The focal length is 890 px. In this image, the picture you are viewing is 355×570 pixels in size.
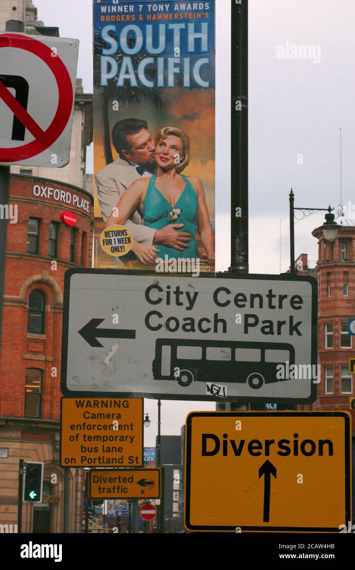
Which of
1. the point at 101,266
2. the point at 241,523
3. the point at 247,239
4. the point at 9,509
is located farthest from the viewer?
the point at 9,509

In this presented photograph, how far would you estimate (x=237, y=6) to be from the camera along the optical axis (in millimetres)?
6844

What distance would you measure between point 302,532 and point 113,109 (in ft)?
59.4

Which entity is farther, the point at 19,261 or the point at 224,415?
the point at 19,261

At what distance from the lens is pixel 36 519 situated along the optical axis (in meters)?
46.7

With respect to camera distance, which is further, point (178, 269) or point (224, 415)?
point (178, 269)

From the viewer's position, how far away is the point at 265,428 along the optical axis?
14.3ft

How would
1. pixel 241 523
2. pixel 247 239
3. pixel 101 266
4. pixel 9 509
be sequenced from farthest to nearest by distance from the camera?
pixel 9 509
pixel 101 266
pixel 247 239
pixel 241 523

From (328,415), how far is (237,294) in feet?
2.51

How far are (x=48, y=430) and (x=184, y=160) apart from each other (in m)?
29.3

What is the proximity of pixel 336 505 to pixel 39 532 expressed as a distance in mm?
45324

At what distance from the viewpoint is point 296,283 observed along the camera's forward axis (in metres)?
4.63

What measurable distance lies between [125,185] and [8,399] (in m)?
27.5

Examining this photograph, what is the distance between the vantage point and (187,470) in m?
4.24

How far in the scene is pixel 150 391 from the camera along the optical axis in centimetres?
439

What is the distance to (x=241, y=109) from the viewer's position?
6570 mm

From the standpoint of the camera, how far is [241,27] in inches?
269

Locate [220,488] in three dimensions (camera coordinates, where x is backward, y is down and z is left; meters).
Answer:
(-4.18, 0.96, -0.20)

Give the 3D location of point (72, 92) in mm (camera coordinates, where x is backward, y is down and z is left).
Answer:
(-4062, -880, 480)

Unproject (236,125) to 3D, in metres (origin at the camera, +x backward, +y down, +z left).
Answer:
(-6.55, -1.18, -0.44)

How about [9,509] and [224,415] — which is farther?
[9,509]

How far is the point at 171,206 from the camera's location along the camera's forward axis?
22281mm

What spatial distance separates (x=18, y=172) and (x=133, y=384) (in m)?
51.1
